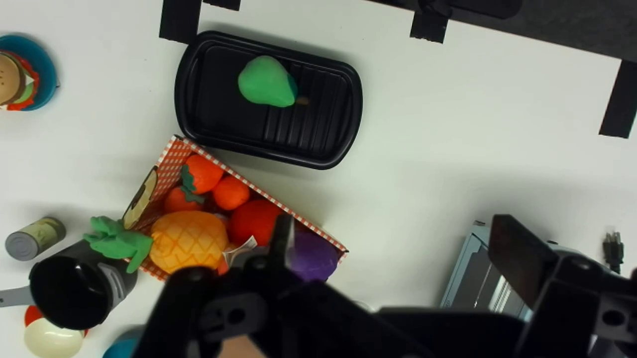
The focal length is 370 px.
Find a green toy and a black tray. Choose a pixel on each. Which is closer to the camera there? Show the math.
Green toy: pixel (266, 82), depth ≈ 47.3 cm
Black tray: pixel (328, 141), depth ≈ 53.6 cm
Comparison: 47.3 < 53.6
Answer: green toy
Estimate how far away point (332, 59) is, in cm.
50.0
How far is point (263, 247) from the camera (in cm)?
49.5
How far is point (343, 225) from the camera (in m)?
0.585
